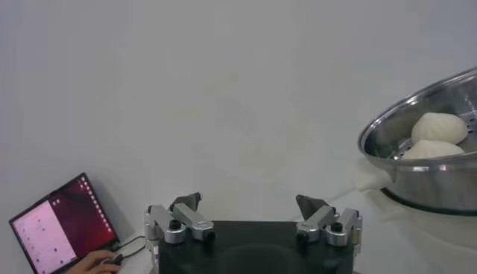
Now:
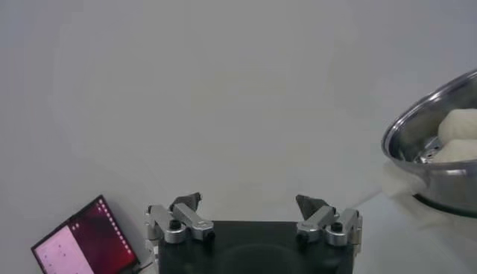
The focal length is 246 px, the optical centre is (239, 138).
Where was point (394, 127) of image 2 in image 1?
[372, 126]
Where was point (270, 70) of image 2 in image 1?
[262, 61]
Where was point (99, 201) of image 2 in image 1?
[81, 178]
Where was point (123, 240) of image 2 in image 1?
[104, 219]
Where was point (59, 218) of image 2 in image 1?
[40, 193]
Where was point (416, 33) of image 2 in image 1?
[403, 38]
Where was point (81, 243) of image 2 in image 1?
[61, 218]
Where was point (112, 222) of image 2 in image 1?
[94, 200]
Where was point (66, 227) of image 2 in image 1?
[47, 202]
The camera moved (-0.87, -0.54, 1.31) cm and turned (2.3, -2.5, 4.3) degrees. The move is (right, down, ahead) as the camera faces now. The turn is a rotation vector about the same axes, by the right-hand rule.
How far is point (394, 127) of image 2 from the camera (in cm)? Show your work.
Match in image 1: (372, 126)
Lens distortion: small
With the camera's turn undone = (372, 126) rotated by (-2.3, 2.5, -4.3) degrees = (385, 125)
Parallax in x = 385 - 394 = -9 px, too small to triangulate
Depth by eye ≈ 43.2 cm
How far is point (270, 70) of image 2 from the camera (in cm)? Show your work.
Match in image 1: (262, 61)
Lens distortion: small
With the camera's turn undone = (262, 61) rotated by (-2.3, 2.5, -4.3) degrees = (267, 69)
Parallax in x = 267 - 270 = -3 px, too small to triangulate
Depth by eye ≈ 64.9 cm
